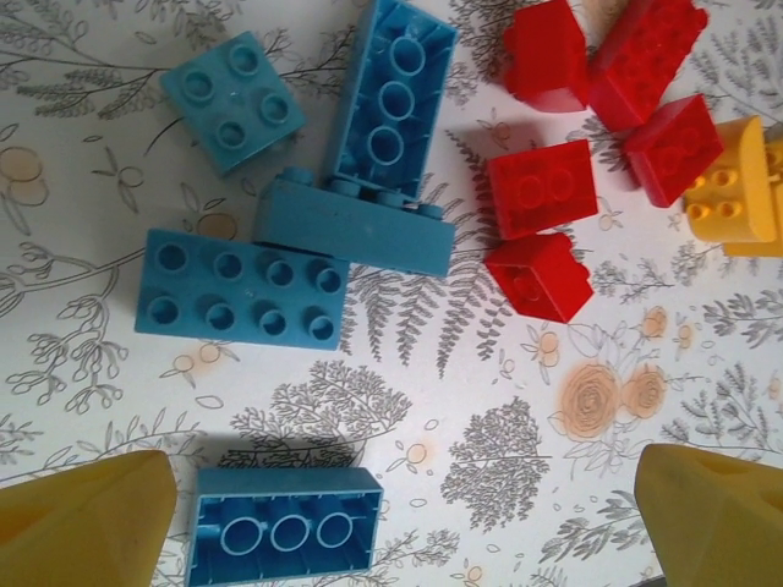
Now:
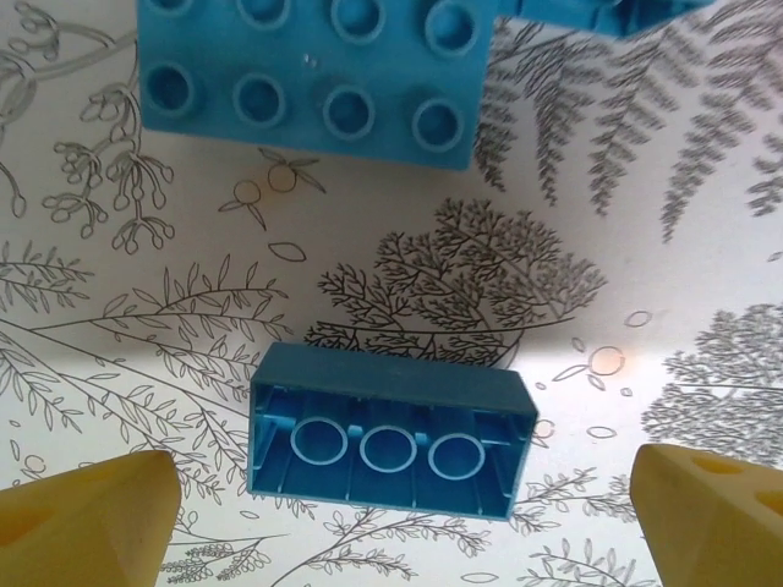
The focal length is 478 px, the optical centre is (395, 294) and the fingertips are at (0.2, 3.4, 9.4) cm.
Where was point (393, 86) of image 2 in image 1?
[298, 308]
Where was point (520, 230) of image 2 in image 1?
[361, 377]
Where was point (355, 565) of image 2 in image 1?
out of view
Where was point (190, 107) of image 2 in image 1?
[177, 322]
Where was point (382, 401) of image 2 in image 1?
[283, 499]
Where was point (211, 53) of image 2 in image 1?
[194, 292]
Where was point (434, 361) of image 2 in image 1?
[311, 468]
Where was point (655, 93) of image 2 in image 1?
[426, 299]
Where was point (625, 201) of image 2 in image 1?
[417, 356]
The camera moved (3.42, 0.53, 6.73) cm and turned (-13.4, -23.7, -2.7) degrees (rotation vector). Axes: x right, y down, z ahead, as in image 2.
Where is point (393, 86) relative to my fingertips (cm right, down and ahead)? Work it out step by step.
In image 1: (298, 308)
Lens distortion: small
Corrected for the turn = (298, 308) rotated by (13.4, 23.7, 2.7) degrees = (502, 193)
Parallax in x = 502 - 393 = 109 px
Pixels from centre = 502 - 395 = 107 px
Depth = (focal length · move right - pixels from centre · move ahead) / parallax = (478 · 3.42 - 107 · 6.73) / 109 = (1634.76 - 720.11) / 109 = 914.65 / 109 = 8.4 cm
Right of the camera = (x - centre x) · depth / focal length = (393 - 395) · 8.4 / 478 = 0.0 cm
Down from the camera = (y - centre y) · depth / focal length = (86 - 294) · 8.4 / 478 = -3.7 cm
Offset = (right, down, depth) - fingertips = (0.0, -3.7, 8.4) - (0.2, 3.4, 9.4) = (-0.2, -7.1, -1.0) cm
Would the fingertips close on that exact spot? no
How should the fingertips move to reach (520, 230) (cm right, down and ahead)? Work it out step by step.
In image 1: (361, 377)
Lens distortion: small
Corrected for the turn = (361, 377) rotated by (13.4, 23.7, 2.7) degrees = (564, 267)
Parallax in x = 564 - 520 = 44 px
Pixels from centre = 564 - 395 = 169 px
Depth = (focal length · move right - pixels from centre · move ahead) / parallax = (478 · 3.42 - 169 · 6.73) / 44 = (1634.76 - 1137.37) / 44 = 497.39 / 44 = 11.3 cm
Right of the camera = (x - centre x) · depth / focal length = (520 - 395) · 11.3 / 478 = 3.0 cm
Down from the camera = (y - centre y) · depth / focal length = (230 - 294) · 11.3 / 478 = -1.5 cm
Offset = (right, down, depth) - fingertips = (3.0, -1.5, 11.3) - (0.2, 3.4, 9.4) = (2.8, -4.9, 1.9) cm
Would the fingertips close on that exact spot? no
